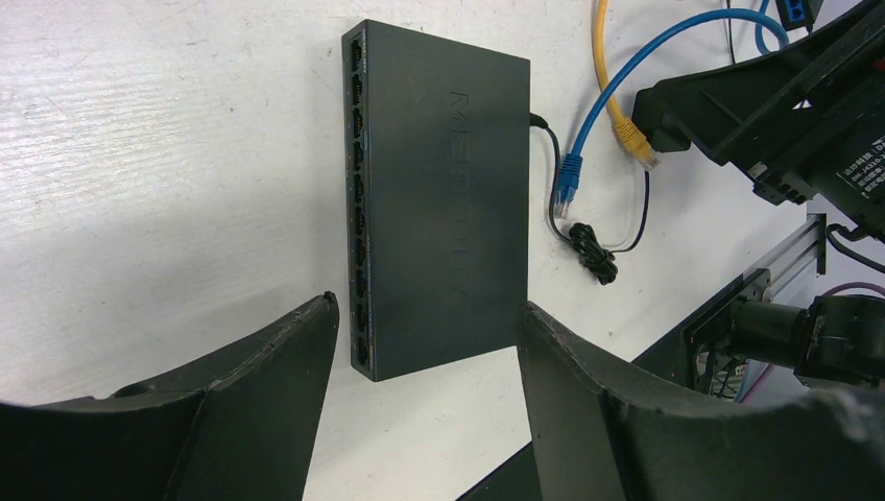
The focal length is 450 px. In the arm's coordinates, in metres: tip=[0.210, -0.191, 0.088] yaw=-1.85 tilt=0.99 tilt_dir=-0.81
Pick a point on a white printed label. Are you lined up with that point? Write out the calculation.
White printed label: at (862, 172)
Going straight down, the gripper lands at: (326, 279)
Offset right in the image ≈ 0.244 m
Offset up in the image ≈ 0.056 m
Image right, in the arm's axes = (cos(yaw), sin(yaw)) = (cos(-1.85), sin(-1.85)) = (-0.276, -0.961)
Image up, in the arm's axes = (-sin(yaw), cos(yaw)) = (0.961, -0.276)
Move = offset right × image right + offset up × image up = 0.244 × (-0.276, -0.961) + 0.056 × (0.961, -0.276) = (-0.014, -0.250) m
Goal = tip + move = (0.210, -0.191) + (-0.014, -0.250) = (0.196, -0.441) m
Distance to move = √((-0.014)² + (-0.250)²) = 0.250 m
Lined up (within 0.02 m)? 0.250 ≥ 0.02, so no
